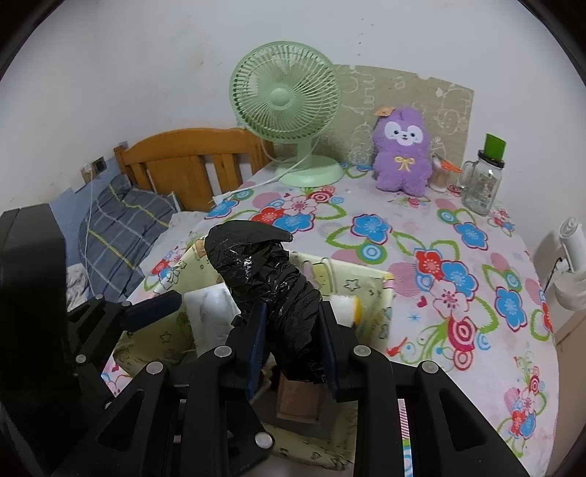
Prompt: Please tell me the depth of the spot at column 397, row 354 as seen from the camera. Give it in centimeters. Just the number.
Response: 21.2

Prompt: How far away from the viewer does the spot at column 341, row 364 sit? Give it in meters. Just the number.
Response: 0.073

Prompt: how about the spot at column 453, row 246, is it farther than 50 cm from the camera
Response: no

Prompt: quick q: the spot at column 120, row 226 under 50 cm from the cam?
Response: no

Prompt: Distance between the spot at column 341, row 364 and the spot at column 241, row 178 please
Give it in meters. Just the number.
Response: 0.783

